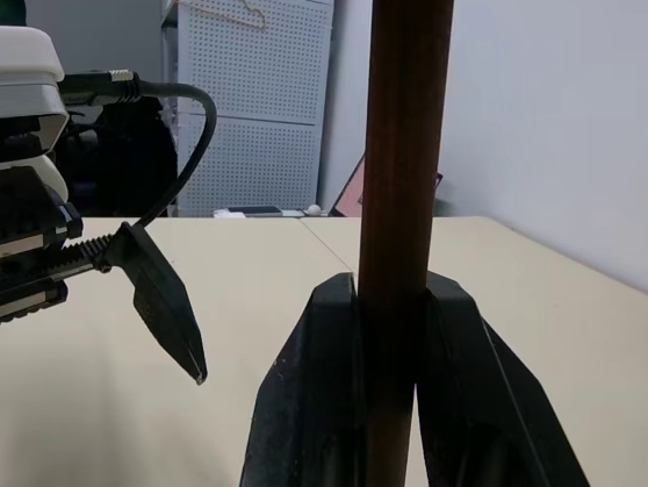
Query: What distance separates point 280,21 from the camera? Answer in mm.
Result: Roughly 1073 mm.
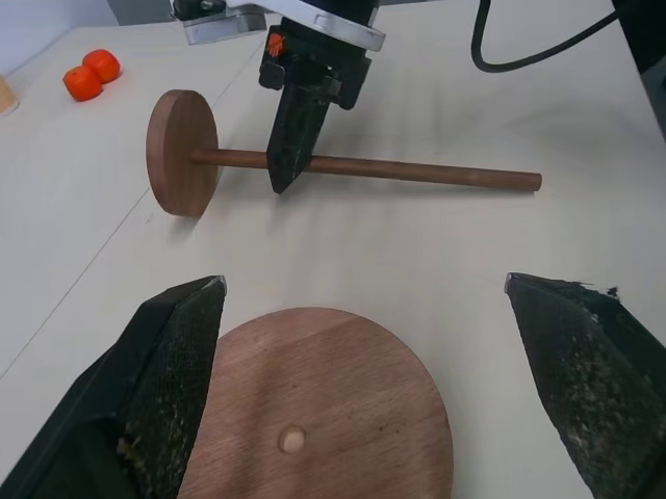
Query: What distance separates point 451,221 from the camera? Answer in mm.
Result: Roughly 267 mm.
